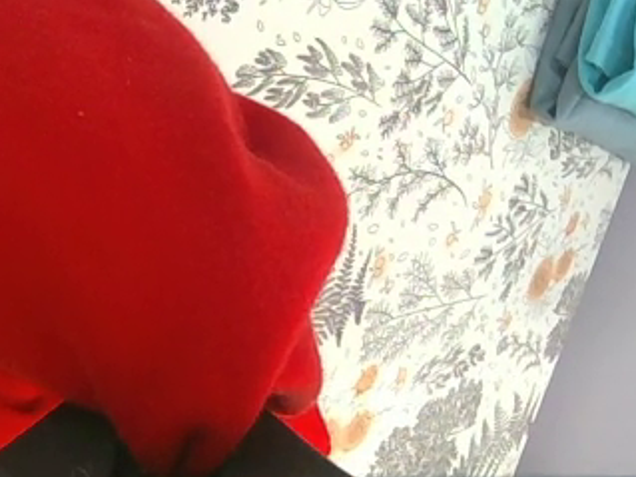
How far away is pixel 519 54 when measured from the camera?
52.1cm

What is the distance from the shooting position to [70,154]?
0.11 m

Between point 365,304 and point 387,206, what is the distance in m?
0.06

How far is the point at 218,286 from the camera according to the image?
108 millimetres

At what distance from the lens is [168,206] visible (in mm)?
111

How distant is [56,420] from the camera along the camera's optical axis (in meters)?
0.09

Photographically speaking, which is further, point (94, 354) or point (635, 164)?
point (635, 164)

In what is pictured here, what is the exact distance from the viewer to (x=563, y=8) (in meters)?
0.53

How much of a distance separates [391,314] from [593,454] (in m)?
0.40

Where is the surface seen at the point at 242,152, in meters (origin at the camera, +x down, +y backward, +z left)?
(-0.014, -0.126, 0.012)

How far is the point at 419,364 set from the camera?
56.1cm

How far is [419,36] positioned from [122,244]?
1.135ft

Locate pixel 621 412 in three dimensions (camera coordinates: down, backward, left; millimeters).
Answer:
(163, -793, -280)

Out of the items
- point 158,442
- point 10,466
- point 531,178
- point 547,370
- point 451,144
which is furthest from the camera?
point 547,370

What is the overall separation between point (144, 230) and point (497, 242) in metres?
0.50

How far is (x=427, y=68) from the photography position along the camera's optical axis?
443 millimetres

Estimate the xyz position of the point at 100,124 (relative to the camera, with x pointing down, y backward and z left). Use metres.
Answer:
(-0.017, -0.113, 0.032)

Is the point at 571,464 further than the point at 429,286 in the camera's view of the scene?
Yes

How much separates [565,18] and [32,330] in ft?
1.61

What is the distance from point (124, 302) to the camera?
0.342 ft

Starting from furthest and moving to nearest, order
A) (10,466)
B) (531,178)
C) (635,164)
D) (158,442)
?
(635,164)
(531,178)
(158,442)
(10,466)

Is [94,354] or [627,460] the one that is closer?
[94,354]

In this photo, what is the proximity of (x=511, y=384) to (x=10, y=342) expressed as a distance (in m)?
0.64
